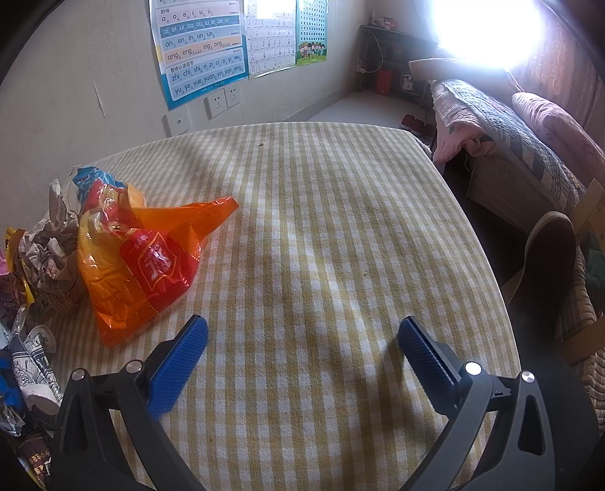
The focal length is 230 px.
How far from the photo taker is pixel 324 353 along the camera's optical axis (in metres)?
0.10

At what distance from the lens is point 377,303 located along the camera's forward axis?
120 mm

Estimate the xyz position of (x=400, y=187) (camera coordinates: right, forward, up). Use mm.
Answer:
(82, 180, 57)

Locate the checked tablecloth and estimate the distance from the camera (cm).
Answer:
[340, 233], 14.9 cm

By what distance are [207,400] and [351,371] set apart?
0.235 feet

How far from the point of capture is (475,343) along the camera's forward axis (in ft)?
0.33

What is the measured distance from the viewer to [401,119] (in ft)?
4.64

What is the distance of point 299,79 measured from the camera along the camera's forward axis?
100.9 centimetres

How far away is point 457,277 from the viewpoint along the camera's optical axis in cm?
12.8

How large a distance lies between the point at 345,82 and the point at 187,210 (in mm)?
2049

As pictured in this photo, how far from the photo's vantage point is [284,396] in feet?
0.30

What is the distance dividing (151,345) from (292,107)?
1310 millimetres

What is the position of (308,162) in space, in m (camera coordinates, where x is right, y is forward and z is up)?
(0.005, 0.197, 0.082)

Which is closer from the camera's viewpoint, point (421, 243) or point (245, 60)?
point (421, 243)

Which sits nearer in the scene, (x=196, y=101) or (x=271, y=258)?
(x=271, y=258)

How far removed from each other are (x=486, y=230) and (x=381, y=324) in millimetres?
416

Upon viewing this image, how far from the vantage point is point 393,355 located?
0.10m

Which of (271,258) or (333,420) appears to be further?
(271,258)
